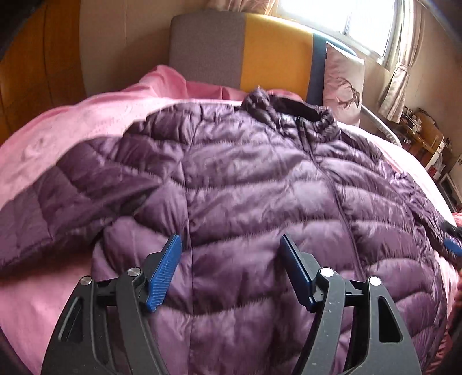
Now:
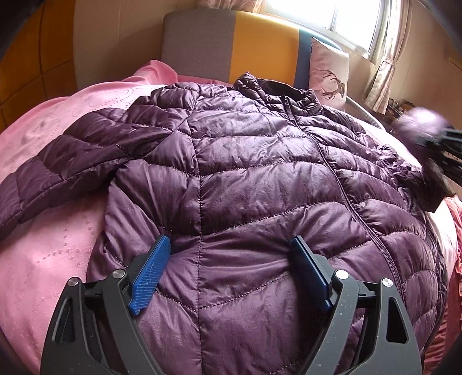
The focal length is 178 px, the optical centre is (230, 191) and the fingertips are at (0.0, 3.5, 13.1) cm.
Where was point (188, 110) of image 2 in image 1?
[185, 146]
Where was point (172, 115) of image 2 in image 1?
[164, 156]
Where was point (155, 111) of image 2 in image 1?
[145, 149]
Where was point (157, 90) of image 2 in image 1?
[152, 114]
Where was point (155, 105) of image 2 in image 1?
[149, 137]
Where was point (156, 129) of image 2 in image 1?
[145, 180]
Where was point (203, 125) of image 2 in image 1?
[200, 171]
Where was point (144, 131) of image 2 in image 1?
[132, 182]
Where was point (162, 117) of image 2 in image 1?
[153, 159]
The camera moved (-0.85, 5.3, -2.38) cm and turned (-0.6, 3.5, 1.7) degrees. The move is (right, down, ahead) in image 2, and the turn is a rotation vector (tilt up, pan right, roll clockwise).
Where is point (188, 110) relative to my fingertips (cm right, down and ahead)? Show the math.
Match in image 1: (185, 146)
Lens distortion: too large to triangulate
Depth ≈ 20.3 cm
Right of the camera ≈ -5.3 cm
Down from the camera ≈ -10.3 cm
From the fingertips = (right, down, depth) − fingertips = (-5.3, -10.3, 20.3) − (0.0, 3.5, 13.1) = (-5.3, -13.8, 7.2) cm
If I closed now, would that point be between the fingertips? no
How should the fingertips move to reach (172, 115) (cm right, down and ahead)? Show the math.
Match in image 1: (164, 156)
Lens distortion: too large to triangulate
Depth ≈ 18.0 cm
Right of the camera ≈ -6.6 cm
Down from the camera ≈ -8.7 cm
From the fingertips = (right, down, depth) − fingertips = (-6.6, -8.7, 18.0) − (0.0, 3.5, 13.1) = (-6.6, -12.2, 4.9) cm
If I closed now, would that point be between the fingertips? no
